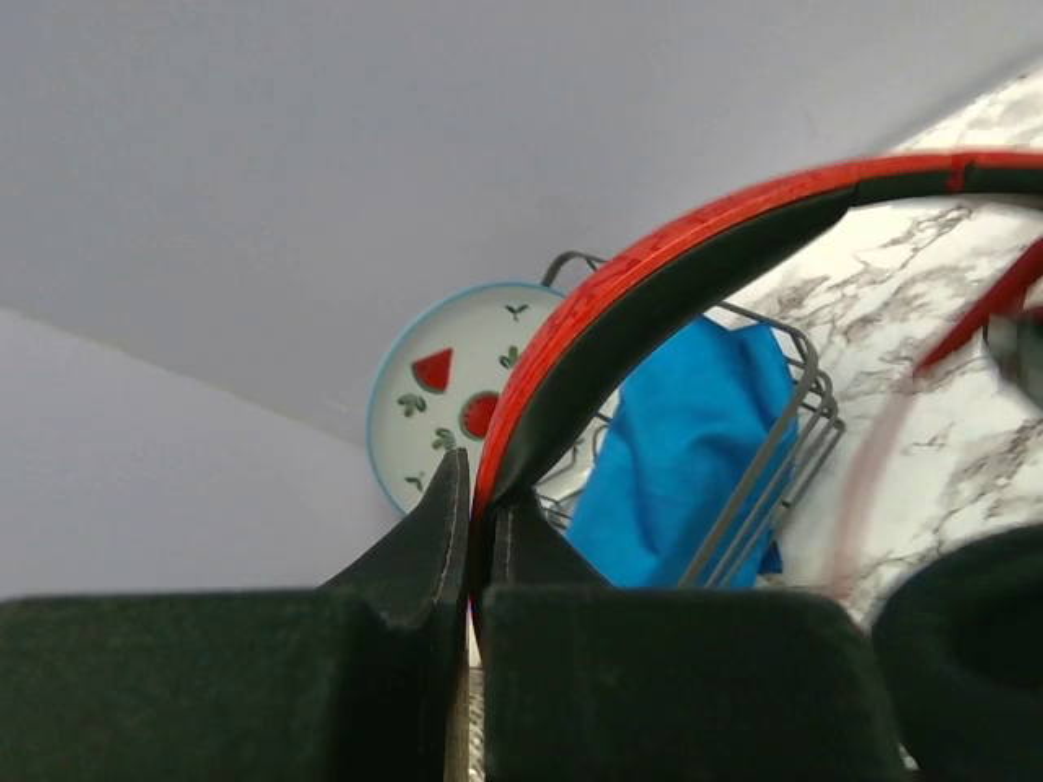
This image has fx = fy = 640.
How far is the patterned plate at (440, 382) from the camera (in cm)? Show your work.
Actual size ≈ 17.4 cm
Opposite edges: (390, 498), (495, 283)
Apparent size = √((495 - 390)² + (498 - 283)²) = 239 px
Distance = focal length · actual size / apparent size = 640 · 17.4 / 239 = 46.6 cm
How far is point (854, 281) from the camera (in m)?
0.47
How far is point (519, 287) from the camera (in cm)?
46.2
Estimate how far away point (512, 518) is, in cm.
10.6
